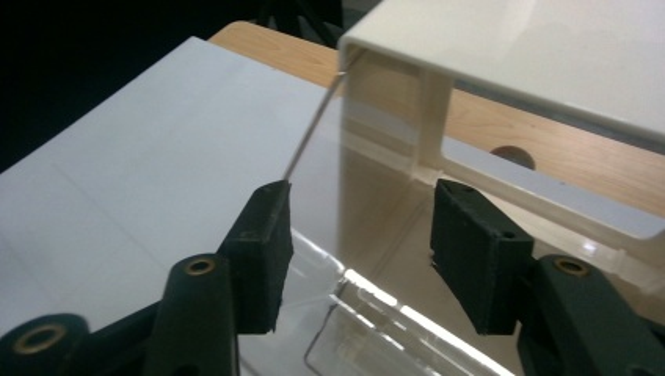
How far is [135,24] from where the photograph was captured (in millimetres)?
888

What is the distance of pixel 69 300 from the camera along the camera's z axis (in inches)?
13.47

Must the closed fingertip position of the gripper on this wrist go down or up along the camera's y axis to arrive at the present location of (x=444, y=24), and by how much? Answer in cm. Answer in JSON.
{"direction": "up", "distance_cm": 5.3}

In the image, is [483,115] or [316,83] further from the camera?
[316,83]

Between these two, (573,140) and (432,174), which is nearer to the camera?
(432,174)

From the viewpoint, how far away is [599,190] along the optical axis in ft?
1.137

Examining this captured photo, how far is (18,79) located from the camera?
2.378 ft

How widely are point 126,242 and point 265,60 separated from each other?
34.3 cm

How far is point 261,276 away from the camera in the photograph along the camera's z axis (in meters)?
0.072

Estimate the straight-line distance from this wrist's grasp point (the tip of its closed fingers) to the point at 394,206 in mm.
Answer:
93

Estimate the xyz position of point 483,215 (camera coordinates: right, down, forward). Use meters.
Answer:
(0.036, 0.007, 0.081)

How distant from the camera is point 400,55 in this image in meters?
0.093

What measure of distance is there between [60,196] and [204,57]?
0.288 meters

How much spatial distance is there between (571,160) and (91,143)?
604 millimetres

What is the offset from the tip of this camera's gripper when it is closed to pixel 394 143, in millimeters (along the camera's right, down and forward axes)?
(22, -28, 53)

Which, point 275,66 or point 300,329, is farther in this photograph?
point 275,66

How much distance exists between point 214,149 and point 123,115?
17.8cm

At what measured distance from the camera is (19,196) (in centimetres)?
43.0

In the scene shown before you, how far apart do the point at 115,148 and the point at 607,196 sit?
58.7cm

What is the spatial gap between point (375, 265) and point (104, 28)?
964 mm

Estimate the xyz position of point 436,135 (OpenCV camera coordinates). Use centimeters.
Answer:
(5.9, -2.9, 19.1)

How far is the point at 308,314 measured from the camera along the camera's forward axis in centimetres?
30.2

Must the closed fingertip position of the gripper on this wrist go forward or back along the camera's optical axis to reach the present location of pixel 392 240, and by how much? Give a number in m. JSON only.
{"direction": "forward", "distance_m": 0.081}

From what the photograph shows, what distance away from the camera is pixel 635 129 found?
0.071m

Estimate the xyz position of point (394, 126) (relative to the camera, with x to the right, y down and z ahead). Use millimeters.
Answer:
(29, -28, 157)

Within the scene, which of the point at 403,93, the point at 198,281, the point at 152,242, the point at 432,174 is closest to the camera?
the point at 198,281

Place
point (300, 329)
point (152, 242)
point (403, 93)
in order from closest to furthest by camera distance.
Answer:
point (403, 93), point (300, 329), point (152, 242)
